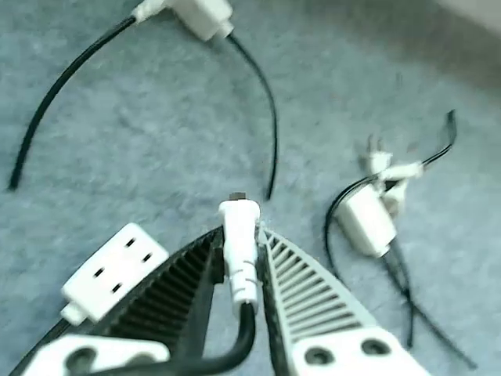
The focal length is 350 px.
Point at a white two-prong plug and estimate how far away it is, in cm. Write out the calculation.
Position in the image: (239, 251)
Opposite edges: (224, 256), (257, 253)
Apparent span = √((257 − 224)² + (256 − 253)²) = 33 px
Physical span ≈ 1.1 cm
Depth = focal length × physical span / apparent span = 350 × 1.1 / 33 = 11.7 cm
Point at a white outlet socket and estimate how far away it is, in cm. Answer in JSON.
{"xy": [113, 270], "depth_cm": 18.2}
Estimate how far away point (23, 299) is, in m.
0.180
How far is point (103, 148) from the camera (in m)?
0.210
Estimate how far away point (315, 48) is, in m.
0.307
